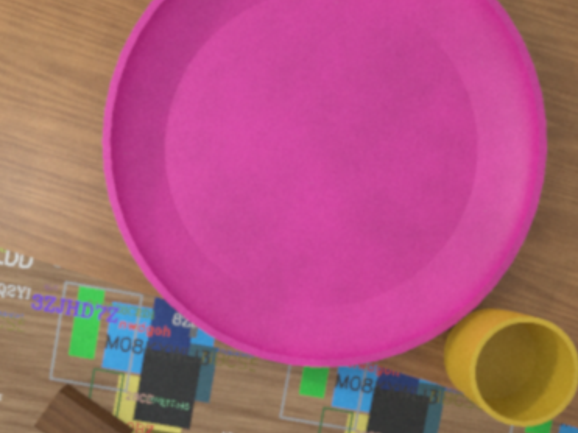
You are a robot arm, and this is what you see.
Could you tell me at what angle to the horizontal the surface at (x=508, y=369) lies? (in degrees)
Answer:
Around 0°.
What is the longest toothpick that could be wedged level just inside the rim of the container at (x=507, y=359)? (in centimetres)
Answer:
Around 5.9 centimetres.
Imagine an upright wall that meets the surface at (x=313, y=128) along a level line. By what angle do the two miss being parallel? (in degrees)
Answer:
Around 90°.
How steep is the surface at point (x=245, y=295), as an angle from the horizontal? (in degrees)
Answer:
Around 21°.
